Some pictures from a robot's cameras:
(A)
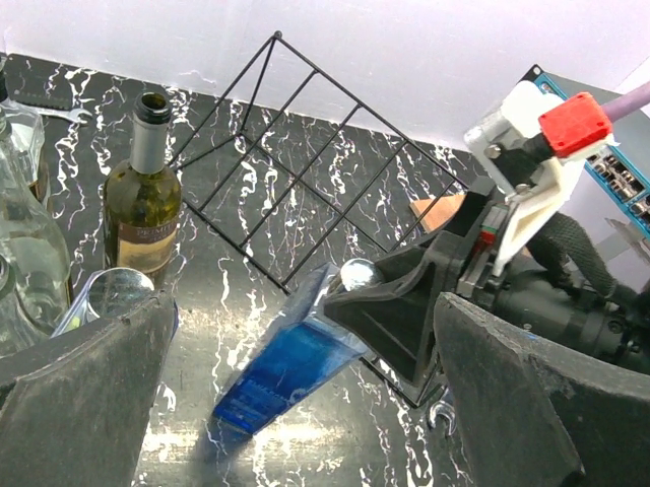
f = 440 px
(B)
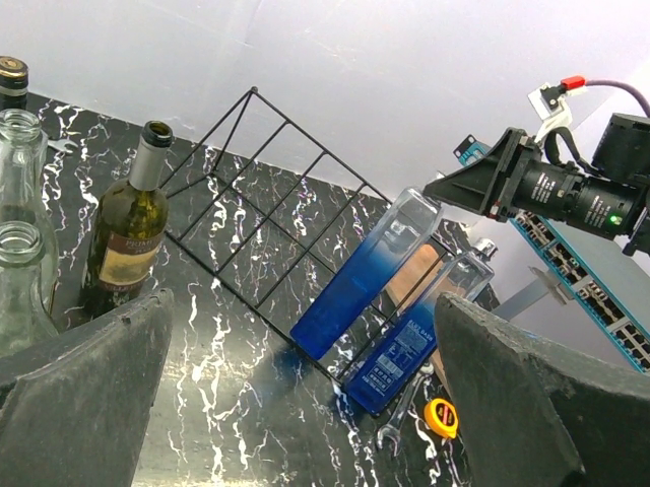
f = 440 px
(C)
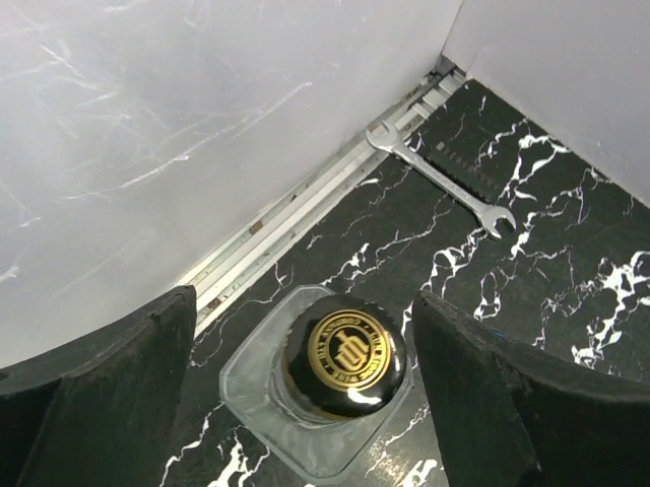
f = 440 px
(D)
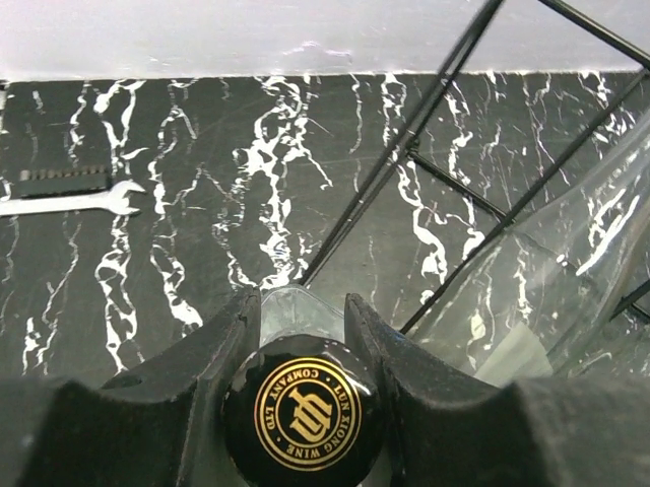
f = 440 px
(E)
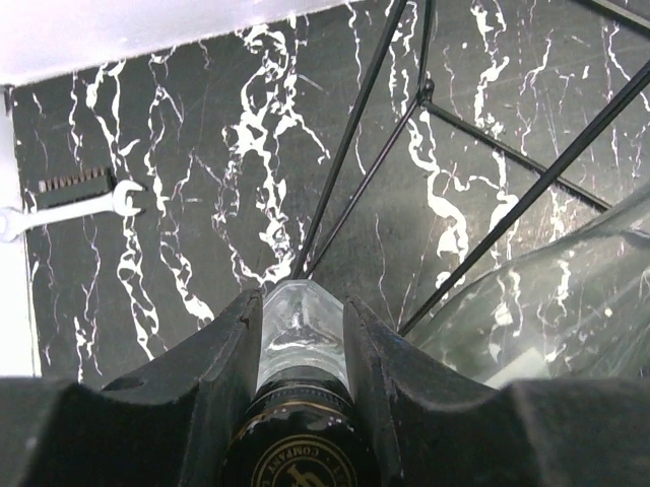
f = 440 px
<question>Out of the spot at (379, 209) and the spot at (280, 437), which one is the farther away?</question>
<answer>The spot at (379, 209)</answer>
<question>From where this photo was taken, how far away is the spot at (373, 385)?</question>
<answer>Approx. 7.5 centimeters</answer>
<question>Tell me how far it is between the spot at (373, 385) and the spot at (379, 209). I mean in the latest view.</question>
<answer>Approx. 27.9 centimeters</answer>
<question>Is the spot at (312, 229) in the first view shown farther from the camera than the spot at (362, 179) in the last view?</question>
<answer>Yes</answer>
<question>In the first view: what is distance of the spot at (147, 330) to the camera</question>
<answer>Approx. 12.5 centimeters</answer>
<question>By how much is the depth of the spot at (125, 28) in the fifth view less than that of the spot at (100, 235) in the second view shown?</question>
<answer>11.5 centimeters</answer>
